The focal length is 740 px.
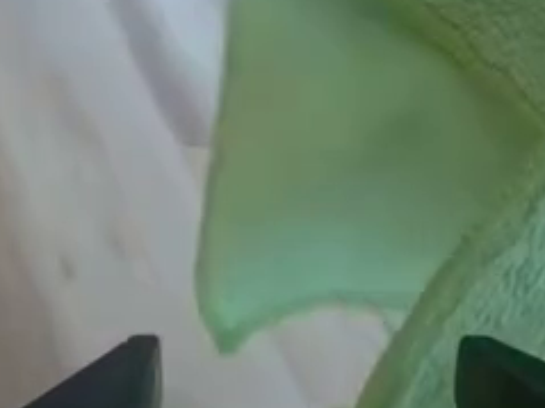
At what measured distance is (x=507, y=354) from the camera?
0.321ft

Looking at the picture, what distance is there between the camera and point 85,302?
245mm

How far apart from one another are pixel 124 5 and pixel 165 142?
0.358 ft

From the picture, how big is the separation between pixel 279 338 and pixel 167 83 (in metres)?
0.152

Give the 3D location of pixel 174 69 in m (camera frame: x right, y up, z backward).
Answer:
(-0.052, 0.071, -0.391)

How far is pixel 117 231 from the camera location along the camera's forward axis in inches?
10.92

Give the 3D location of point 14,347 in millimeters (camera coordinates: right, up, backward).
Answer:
(-77, -43, -215)

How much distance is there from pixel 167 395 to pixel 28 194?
0.088 m

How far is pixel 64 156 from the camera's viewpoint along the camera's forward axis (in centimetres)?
28.9

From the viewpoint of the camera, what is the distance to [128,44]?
381 millimetres

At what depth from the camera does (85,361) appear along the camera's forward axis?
228mm

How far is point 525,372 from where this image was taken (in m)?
0.091

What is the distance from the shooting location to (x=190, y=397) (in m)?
0.244

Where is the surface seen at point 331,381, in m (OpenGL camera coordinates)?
(0.023, -0.071, -0.295)

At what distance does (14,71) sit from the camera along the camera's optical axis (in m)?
0.306
